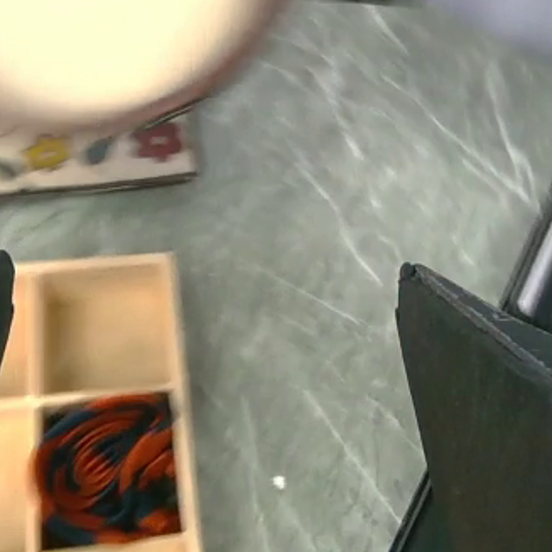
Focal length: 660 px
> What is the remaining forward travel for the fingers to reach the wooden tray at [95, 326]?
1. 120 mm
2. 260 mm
1
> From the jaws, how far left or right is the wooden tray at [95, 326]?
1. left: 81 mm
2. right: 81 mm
1
